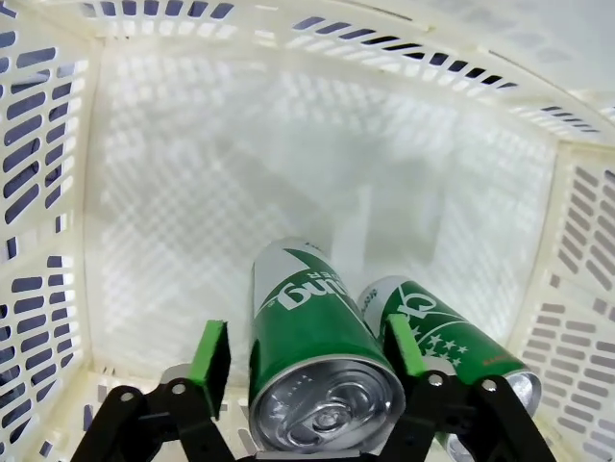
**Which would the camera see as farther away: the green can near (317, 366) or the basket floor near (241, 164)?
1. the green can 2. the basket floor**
2. the basket floor

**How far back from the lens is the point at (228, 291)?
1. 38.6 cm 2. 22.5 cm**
2. 22.5 cm

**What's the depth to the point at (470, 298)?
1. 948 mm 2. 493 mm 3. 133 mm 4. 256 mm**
4. 256 mm

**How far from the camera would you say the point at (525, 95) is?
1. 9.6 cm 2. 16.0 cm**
2. 16.0 cm

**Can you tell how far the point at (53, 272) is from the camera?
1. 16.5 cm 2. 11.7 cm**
1. 16.5 cm

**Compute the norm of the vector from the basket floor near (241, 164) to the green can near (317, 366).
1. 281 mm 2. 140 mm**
2. 140 mm

